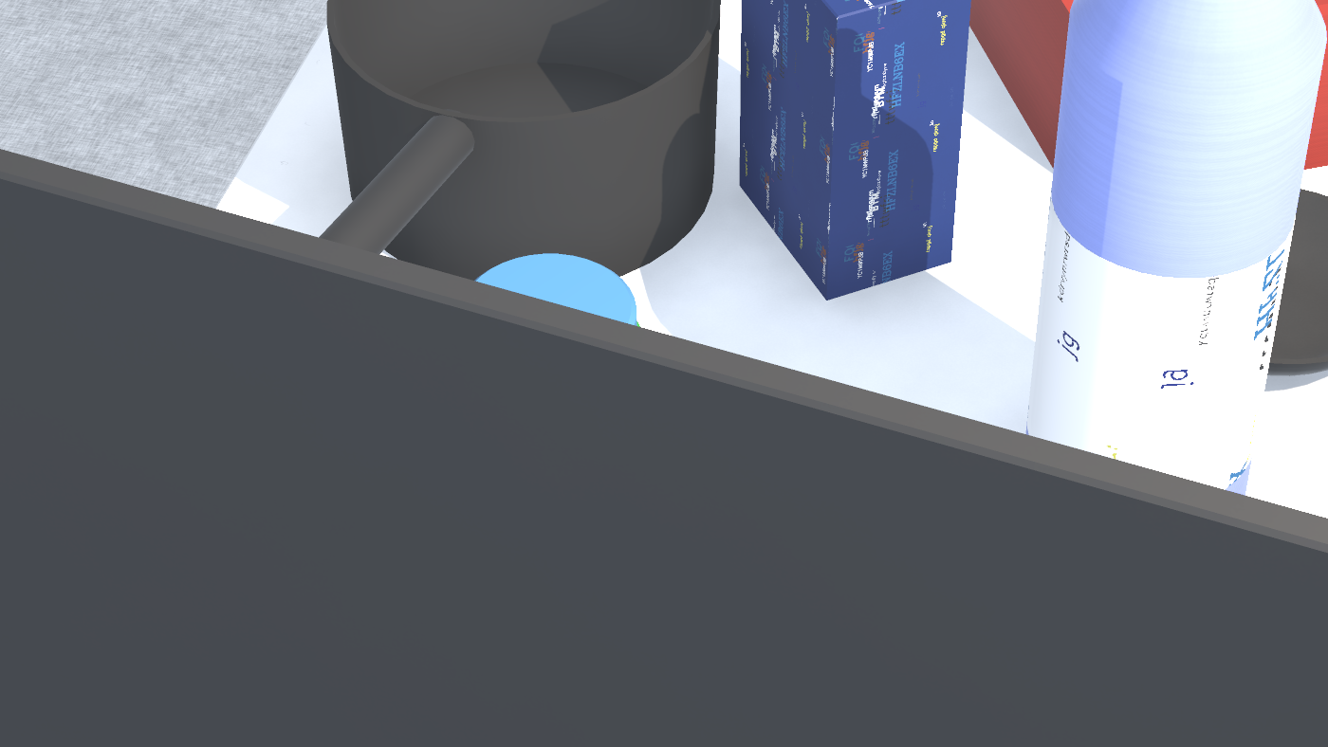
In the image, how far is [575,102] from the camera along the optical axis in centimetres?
134.9

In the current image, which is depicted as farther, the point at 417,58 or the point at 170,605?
the point at 417,58

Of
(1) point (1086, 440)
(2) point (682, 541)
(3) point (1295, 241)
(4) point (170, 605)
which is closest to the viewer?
(2) point (682, 541)

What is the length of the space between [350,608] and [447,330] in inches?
3.62

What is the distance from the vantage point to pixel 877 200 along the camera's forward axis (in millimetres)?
1224

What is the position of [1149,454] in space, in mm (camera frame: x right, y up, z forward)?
(181, -30, 1081)

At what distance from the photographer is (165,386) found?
0.585 m

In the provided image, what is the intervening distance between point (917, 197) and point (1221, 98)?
0.275 m

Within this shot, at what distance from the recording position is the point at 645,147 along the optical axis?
122.3cm

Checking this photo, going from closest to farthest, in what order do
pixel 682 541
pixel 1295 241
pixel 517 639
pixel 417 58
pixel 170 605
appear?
1. pixel 682 541
2. pixel 517 639
3. pixel 170 605
4. pixel 1295 241
5. pixel 417 58

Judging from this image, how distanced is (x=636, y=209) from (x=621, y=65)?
13.9 cm

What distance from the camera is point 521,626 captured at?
0.588 meters

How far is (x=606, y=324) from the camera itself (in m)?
0.530

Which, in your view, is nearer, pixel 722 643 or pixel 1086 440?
pixel 722 643

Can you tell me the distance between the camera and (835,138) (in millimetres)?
1190

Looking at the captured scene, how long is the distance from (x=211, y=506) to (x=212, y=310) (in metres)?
0.058

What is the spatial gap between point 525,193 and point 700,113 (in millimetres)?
88

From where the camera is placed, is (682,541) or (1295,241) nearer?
(682,541)

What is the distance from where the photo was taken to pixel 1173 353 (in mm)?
1046

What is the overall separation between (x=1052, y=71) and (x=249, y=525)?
29.73 inches

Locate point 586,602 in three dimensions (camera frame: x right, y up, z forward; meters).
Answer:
(-0.015, -0.045, 0.575)

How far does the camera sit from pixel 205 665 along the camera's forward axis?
643 millimetres

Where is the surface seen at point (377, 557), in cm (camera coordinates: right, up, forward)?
(-5.9, -3.8, 59.3)
